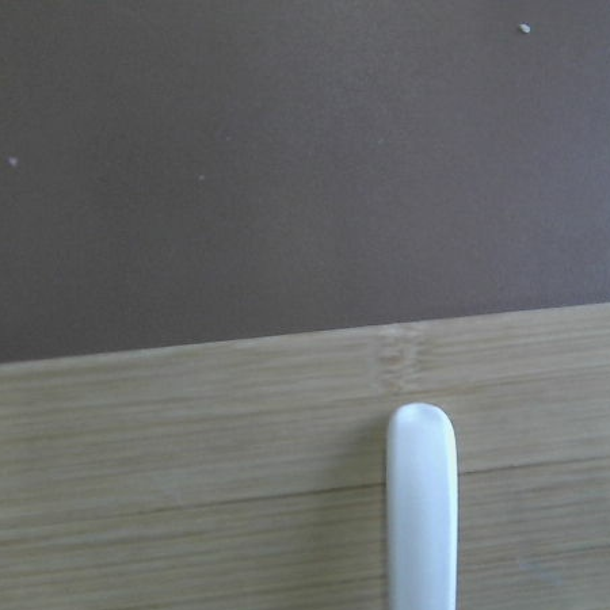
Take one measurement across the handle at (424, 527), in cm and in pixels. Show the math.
Real size ≈ 1.6 cm
Edge pixels: (388, 527), (456, 527)
Apparent size = 456 − 388 = 68 px
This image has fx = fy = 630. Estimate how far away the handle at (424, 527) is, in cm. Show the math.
Distance = focal length × real size ÷ apparent size = 630 × 1.6 ÷ 68 = 14.8 cm
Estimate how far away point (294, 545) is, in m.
0.158
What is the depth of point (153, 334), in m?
0.181
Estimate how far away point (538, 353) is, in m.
0.172
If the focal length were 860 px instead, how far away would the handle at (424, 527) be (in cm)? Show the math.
Distance = focal length × real size ÷ apparent size = 860 × 1.6 ÷ 68 = 20.2 cm
